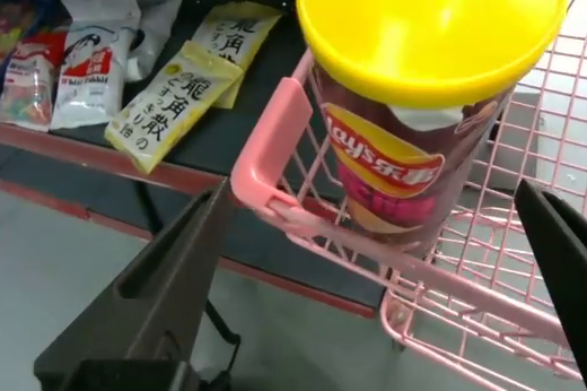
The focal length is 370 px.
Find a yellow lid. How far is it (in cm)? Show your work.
Pixel: (427, 54)
Edge pixels: (314, 54), (541, 54)
Span in pixels = 541 - 314 = 227 px
Physical span ≈ 5.5 cm
Distance from the camera = focal length × physical span / span in pixels = 370 × 5.5 / 227 = 9.0 cm
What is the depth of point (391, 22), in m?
0.092
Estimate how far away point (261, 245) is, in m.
0.864
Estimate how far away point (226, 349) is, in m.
0.907
